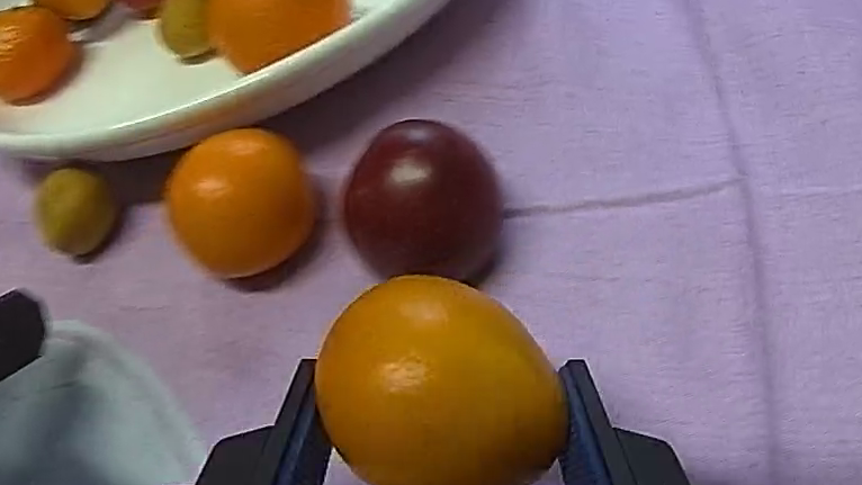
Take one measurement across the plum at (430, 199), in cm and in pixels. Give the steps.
True size ~ 3.7 cm
Endpoints: (339, 196), (503, 203)
Size in pixels = sqrt((503 - 339)**2 + (203 - 196)**2) = 164 px
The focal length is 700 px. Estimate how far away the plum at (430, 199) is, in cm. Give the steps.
Depth = focal length * true size / size in pixels = 700 * 3.7 / 164 = 15.8 cm
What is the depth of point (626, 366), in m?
0.147
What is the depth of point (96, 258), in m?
0.194
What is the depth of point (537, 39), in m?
0.219
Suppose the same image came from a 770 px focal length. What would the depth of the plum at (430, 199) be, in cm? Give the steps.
Depth = focal length * true size / size in pixels = 770 * 3.7 / 164 = 17.4 cm
